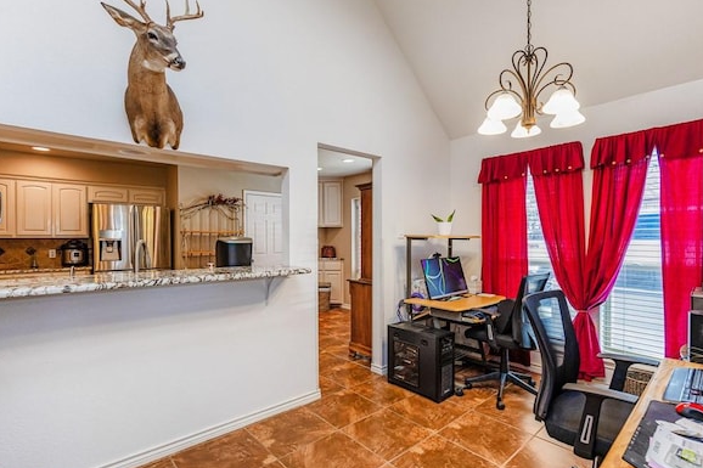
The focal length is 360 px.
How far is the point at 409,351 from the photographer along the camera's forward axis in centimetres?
332

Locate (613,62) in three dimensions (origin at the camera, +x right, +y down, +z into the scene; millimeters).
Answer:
(2161, -1412, 2891)

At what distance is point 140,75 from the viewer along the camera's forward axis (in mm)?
2080

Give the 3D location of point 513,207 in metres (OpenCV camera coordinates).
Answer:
(1.74, -0.28, 3.78)

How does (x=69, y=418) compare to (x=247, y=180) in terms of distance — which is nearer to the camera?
(x=69, y=418)

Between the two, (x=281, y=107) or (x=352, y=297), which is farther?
(x=352, y=297)

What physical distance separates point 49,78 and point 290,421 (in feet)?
8.74

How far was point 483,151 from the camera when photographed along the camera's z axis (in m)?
4.10

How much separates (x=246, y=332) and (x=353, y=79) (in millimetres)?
2425

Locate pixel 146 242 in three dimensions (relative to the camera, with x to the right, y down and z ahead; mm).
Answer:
(-2775, 117, 5005)

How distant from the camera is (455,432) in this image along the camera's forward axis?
2.58m

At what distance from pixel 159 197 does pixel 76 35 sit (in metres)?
3.80

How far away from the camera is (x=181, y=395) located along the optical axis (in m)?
2.46

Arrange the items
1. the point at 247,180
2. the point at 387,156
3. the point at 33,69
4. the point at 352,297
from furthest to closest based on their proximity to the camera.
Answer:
the point at 247,180 → the point at 352,297 → the point at 387,156 → the point at 33,69

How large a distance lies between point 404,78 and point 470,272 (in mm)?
2334

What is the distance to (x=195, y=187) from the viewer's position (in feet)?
17.0

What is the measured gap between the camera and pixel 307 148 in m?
3.06

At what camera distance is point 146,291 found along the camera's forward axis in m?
2.33

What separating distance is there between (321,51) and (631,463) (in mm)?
3275

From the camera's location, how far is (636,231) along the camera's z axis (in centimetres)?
302

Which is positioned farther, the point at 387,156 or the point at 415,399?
the point at 387,156

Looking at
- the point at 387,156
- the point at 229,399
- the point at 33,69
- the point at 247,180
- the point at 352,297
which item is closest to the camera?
the point at 33,69

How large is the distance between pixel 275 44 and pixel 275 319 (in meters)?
2.17
